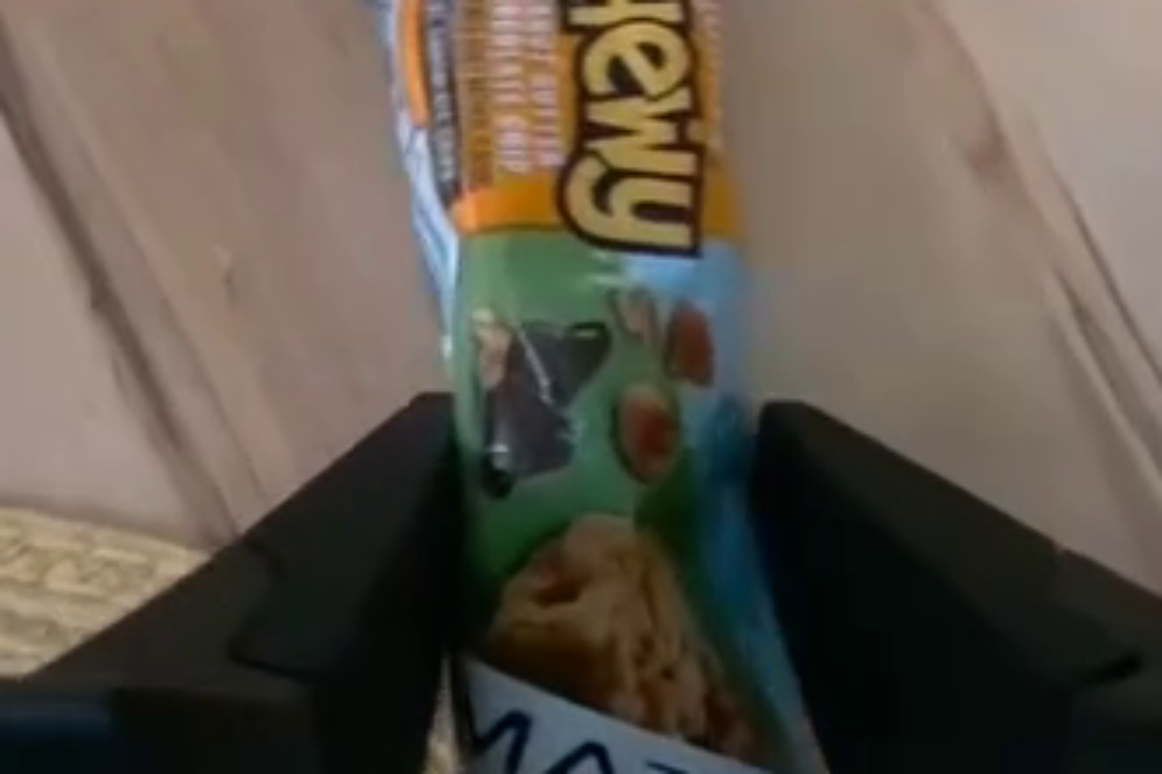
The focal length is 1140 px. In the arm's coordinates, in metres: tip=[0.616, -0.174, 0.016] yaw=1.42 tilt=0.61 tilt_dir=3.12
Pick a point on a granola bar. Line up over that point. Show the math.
Granola bar: pixel (593, 148)
Going straight down, the gripper lands at: (635, 459)
Error right in the image ≈ -0.003 m
Error up in the image ≈ 0.023 m
Image right, in the arm's axes = (cos(yaw), sin(yaw)) = (cos(1.42), sin(1.42)) = (0.150, 0.989)
Image up, in the arm's axes = (-sin(yaw), cos(yaw)) = (-0.989, 0.150)
Move = error right * image right + error up * image up = -0.003 * (0.150, 0.989) + 0.023 * (-0.989, 0.150) = (-0.023, 0.000) m
New position = tip + move = (0.616, -0.174) + (-0.023, 0.000) = (0.593, -0.174) m
Distance to move = sqrt((-0.023)^2 + 0.000^2) = 0.023 m
Lined up before the move (within 0.02 m)? 0.023 >= 0.02, so no
